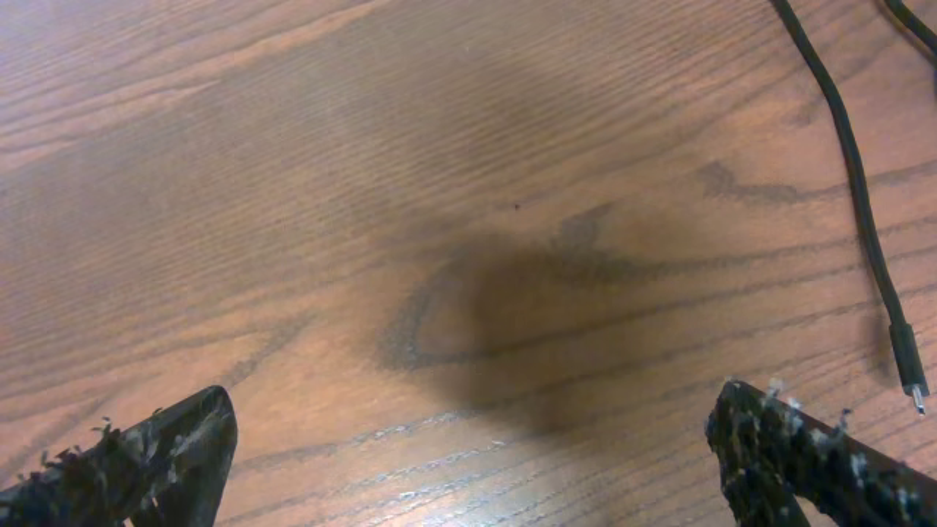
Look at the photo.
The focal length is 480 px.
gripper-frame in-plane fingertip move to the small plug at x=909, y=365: Right: 6.6 inches, down: 1.5 inches
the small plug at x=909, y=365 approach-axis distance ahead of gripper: 3.0 inches
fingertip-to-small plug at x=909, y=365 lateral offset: Right: 6.6 inches
